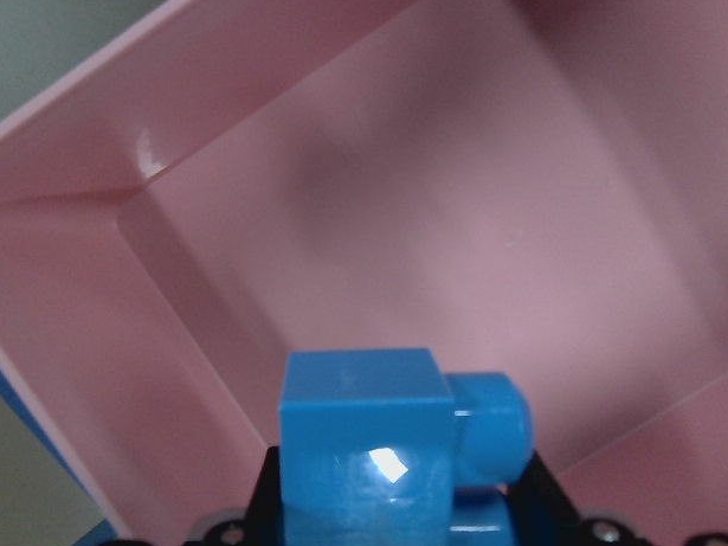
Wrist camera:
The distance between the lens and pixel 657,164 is 0.248 meters.
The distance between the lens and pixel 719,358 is 0.258 meters.
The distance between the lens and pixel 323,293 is 0.258 meters.
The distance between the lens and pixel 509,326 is 0.258 meters.
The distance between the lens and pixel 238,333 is 0.262 meters.
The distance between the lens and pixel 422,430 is 0.117 meters.
